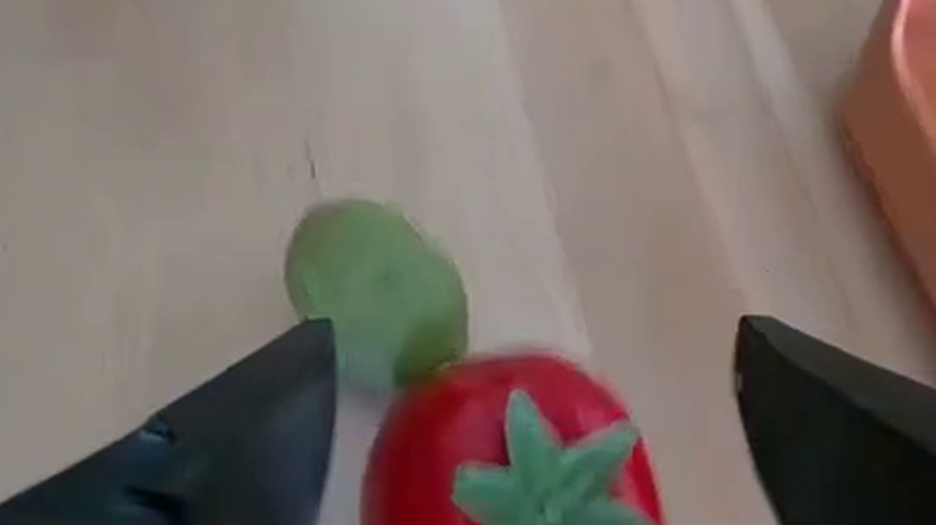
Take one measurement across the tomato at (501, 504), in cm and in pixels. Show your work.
True size ≈ 6.4 cm
Edge pixels: (364, 504), (660, 504)
Size in pixels = 660 - 364 = 296 px
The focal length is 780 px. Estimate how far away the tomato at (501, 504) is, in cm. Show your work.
Distance from the camera = focal length × true size / size in pixels = 780 × 6.4 / 296 = 16.9 cm
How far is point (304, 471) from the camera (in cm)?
8.9
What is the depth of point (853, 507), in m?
0.08
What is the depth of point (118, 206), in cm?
25.5
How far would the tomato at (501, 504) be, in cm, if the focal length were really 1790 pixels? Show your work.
Distance from the camera = focal length × true size / size in pixels = 1790 × 6.4 / 296 = 38.7 cm
